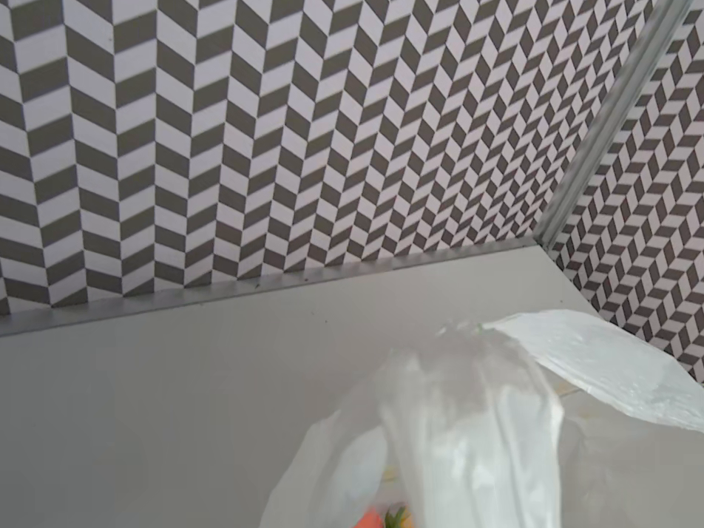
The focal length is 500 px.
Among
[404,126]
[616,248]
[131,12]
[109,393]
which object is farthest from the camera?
[616,248]

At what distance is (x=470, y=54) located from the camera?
54.4cm

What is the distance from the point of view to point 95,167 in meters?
0.47

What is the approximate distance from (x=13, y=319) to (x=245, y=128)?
23.5 centimetres

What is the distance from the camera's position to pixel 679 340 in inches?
25.57

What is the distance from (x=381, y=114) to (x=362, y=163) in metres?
0.06

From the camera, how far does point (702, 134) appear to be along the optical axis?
0.59 meters

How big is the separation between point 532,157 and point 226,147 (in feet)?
1.40

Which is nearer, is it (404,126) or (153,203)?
(153,203)

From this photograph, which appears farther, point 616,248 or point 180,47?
point 616,248

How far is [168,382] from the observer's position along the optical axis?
49.2 cm

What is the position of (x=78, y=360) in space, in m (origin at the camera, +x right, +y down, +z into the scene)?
(-0.205, 0.076, 0.494)

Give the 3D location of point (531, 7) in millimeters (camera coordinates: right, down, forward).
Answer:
(200, -270, 535)

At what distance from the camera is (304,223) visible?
0.60m

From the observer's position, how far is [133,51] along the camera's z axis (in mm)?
430

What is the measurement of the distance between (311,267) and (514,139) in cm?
31.3

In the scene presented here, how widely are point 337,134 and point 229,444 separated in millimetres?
289

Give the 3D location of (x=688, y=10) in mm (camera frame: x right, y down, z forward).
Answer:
(449, -330, 586)

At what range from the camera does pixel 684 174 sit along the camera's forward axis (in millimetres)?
614

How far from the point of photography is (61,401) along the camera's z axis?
46.6 cm

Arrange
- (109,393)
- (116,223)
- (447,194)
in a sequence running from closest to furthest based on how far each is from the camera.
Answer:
(109,393) → (116,223) → (447,194)

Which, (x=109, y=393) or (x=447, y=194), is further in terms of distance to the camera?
(x=447, y=194)

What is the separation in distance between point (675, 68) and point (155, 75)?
2.027 ft
